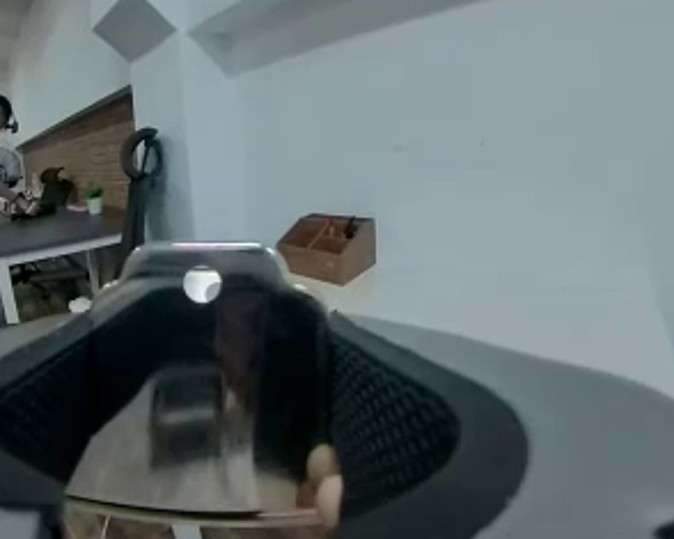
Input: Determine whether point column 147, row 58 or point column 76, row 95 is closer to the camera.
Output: point column 147, row 58
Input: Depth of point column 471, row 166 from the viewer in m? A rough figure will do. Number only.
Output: 0.7
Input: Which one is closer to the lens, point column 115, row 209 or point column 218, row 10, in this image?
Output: point column 218, row 10
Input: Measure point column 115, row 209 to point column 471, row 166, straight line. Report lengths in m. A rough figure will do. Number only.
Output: 1.8
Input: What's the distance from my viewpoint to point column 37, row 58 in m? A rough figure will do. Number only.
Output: 2.0
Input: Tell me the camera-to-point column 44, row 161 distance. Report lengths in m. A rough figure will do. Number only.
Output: 2.6
